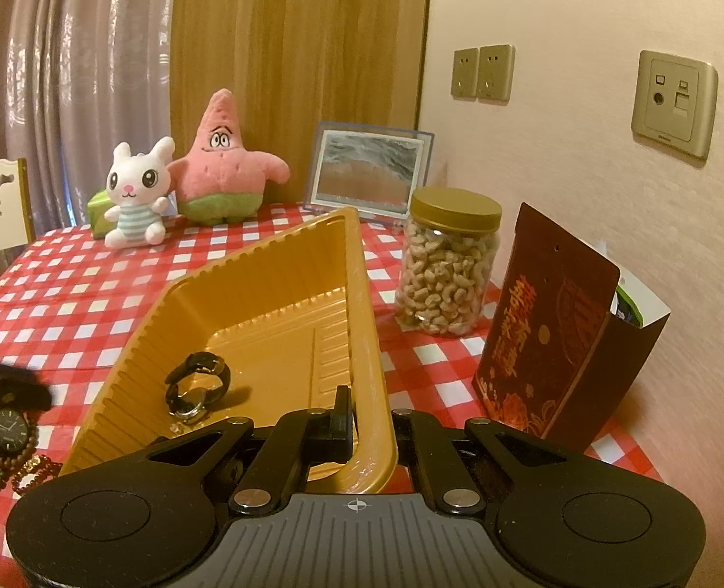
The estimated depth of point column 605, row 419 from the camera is 7.9 in.
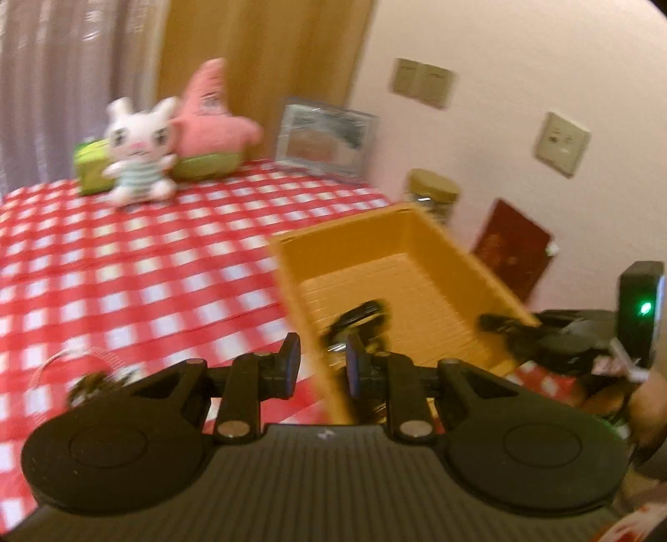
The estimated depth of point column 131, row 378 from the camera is 9.2 in.
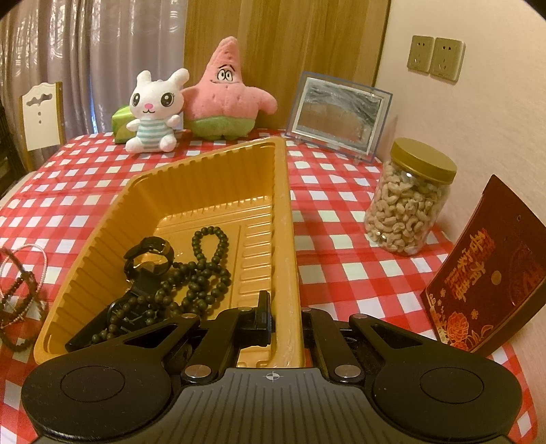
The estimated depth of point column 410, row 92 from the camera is 17.1 in.
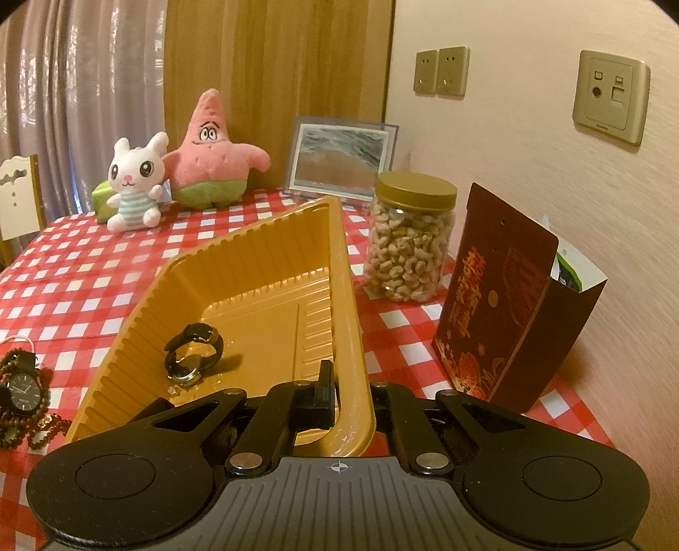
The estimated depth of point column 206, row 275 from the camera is 11.7 in.
